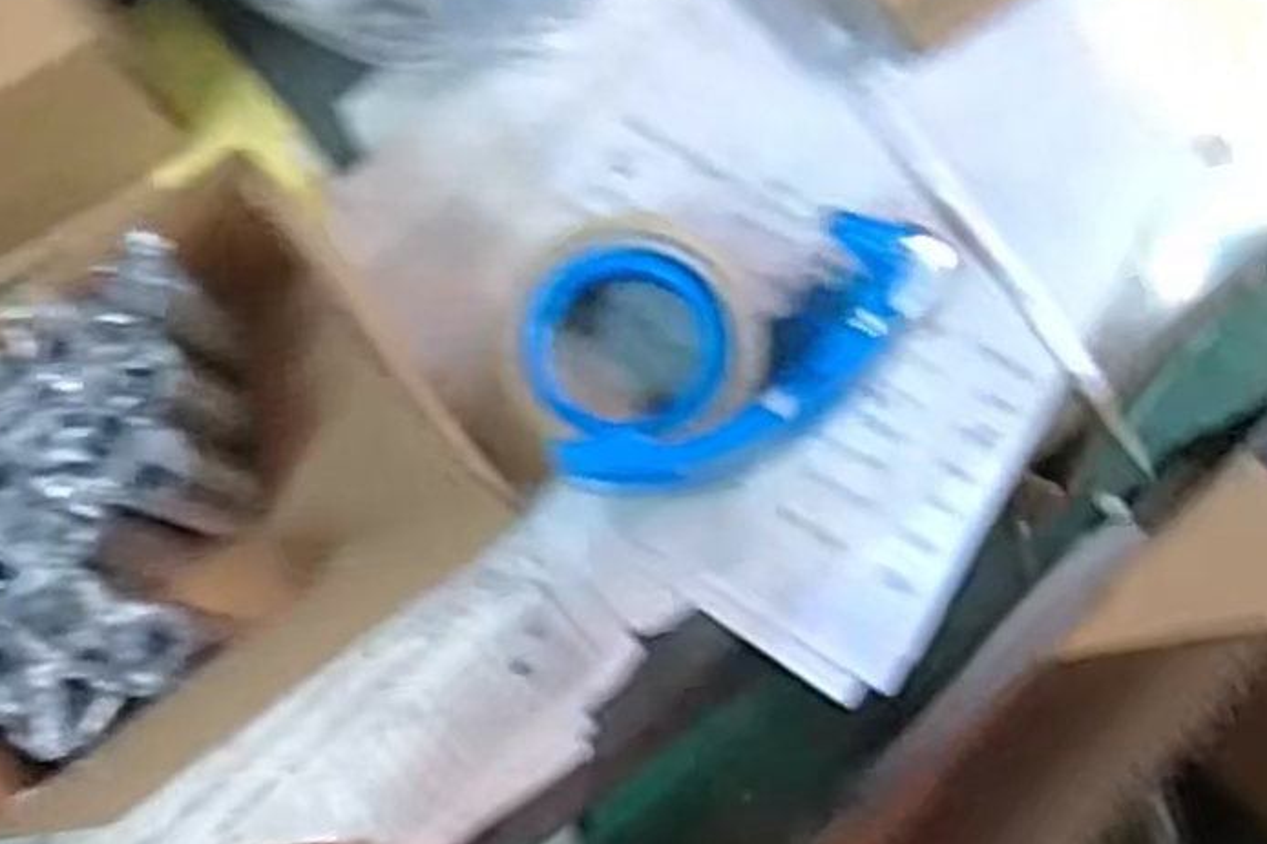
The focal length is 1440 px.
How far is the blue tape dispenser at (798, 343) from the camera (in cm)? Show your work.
Edge pixels: (518, 318), (955, 267)
Actual size: about 16.1 cm
Size in pixels = sqrt((955 - 518)^2 + (318 - 267)^2) = 440 px
Depth = focal length * actual size / size in pixels = 1440 * 16.1 / 440 = 52.7 cm
